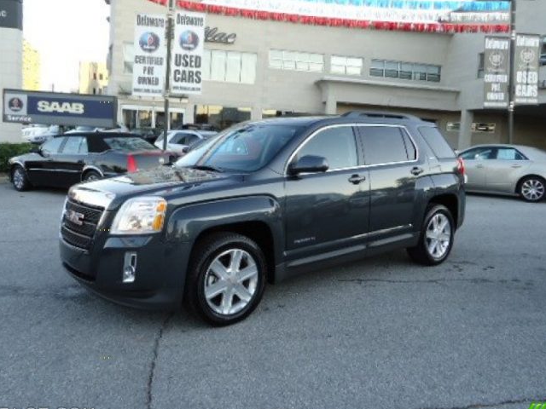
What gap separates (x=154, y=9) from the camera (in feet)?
100

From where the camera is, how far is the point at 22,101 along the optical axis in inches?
527

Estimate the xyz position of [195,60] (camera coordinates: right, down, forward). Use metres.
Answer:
(-2.08, -3.88, 12.37)

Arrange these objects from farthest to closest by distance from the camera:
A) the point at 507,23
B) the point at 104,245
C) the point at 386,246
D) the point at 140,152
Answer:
the point at 507,23 > the point at 140,152 > the point at 386,246 > the point at 104,245

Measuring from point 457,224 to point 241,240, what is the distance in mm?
3420

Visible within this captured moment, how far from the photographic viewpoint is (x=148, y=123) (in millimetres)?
31852

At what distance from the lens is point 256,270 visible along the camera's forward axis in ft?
13.2

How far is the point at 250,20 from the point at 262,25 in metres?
0.89

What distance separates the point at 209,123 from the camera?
107 feet

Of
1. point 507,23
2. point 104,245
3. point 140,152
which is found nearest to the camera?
point 104,245

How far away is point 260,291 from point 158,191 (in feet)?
4.07

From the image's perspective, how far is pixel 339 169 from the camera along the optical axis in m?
4.62

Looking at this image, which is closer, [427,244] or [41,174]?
[427,244]

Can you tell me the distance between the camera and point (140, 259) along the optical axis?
348 centimetres

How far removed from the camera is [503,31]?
2913 cm

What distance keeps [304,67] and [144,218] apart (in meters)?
31.6

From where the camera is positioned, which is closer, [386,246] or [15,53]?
[386,246]

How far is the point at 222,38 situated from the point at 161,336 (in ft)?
101

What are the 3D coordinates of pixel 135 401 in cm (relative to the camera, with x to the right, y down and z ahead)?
(-83, 119, 284)

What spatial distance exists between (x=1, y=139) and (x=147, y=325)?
1306 centimetres

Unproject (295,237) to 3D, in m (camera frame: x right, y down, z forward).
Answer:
(0.20, 0.29, 4.22)

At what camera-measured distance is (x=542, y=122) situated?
1259 inches

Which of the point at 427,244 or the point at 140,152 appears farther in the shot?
the point at 140,152
